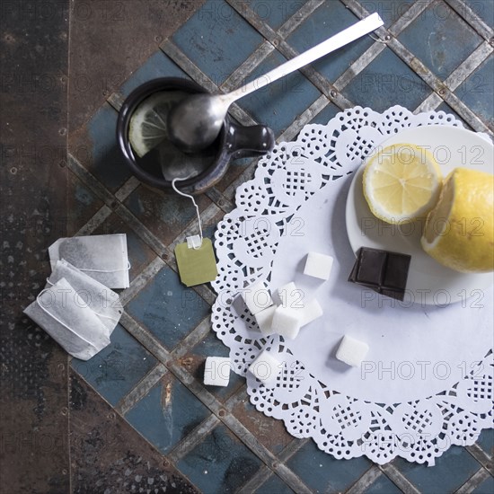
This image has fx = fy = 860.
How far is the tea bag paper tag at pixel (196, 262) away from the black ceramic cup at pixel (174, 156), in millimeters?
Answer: approx. 92 millimeters
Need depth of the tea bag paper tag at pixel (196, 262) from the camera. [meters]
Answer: approx. 0.660 meters
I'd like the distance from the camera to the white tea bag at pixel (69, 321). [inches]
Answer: approx. 26.2 inches
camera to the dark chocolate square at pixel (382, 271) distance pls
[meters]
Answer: approx. 0.634 meters
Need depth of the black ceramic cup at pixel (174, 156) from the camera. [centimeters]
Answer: approx. 61.0 centimeters
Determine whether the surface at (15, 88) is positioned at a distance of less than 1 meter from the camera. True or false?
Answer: true
